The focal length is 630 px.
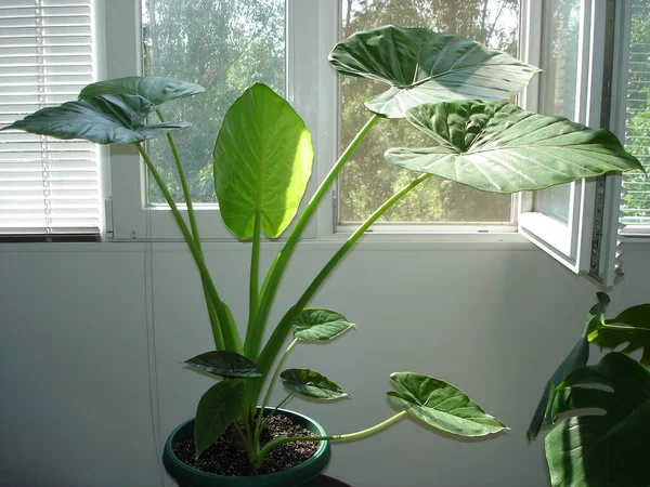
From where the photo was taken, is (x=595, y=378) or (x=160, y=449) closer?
(x=595, y=378)

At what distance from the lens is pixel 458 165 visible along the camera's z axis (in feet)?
2.34

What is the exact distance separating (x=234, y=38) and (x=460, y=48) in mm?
677

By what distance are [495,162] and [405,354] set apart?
3.11 ft

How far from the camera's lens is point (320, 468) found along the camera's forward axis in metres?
0.96

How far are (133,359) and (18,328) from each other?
0.97 ft

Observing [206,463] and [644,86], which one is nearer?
[206,463]

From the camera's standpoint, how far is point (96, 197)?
1567 millimetres

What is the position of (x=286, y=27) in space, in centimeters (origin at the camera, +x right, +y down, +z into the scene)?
(-9, -52, 153)

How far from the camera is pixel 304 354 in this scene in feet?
5.17

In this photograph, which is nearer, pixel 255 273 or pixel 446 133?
pixel 446 133

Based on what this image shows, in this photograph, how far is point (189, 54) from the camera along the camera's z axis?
1539mm

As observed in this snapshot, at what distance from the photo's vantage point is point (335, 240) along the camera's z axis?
1553 mm

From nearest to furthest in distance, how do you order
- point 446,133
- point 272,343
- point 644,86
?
point 446,133 < point 272,343 < point 644,86

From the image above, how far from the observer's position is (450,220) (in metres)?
1.64

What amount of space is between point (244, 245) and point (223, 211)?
472mm

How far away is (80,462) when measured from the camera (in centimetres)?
161

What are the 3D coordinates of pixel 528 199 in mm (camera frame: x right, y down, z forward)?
(515, -111, 1605)

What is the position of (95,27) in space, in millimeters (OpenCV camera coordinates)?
(-551, -520, 1523)

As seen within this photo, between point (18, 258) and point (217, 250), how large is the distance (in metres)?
0.49

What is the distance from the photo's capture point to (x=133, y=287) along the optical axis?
1.56 m

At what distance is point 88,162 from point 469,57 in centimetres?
98

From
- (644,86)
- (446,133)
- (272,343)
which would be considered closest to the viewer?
(446,133)
